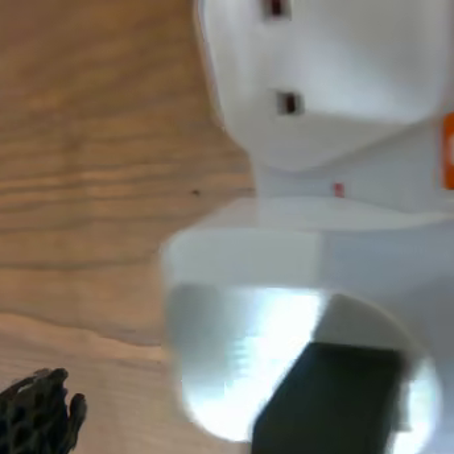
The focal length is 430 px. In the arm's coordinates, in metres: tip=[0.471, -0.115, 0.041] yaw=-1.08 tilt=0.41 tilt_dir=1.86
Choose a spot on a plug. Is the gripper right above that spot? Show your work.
Plug: pixel (329, 67)
Where the gripper would land: (261, 393)
Error right in the image ≈ 0.008 m
Error up in the image ≈ 0.067 m
Image right, in the arm's axes = (cos(yaw), sin(yaw)) = (cos(-1.08), sin(-1.08)) = (0.471, -0.882)
Image up, in the arm's axes = (-sin(yaw), cos(yaw)) = (0.882, 0.471)
Move = error right * image right + error up * image up = 0.008 * (0.471, -0.882) + 0.067 * (0.882, 0.471) = (0.063, 0.025) m
Goal = tip + move = (0.471, -0.115) + (0.063, 0.025) = (0.534, -0.090) m
Length of the move = sqrt(0.063^2 + 0.025^2) = 0.068 m
Lined up (within 0.02 m)? 0.068 >= 0.02, so no
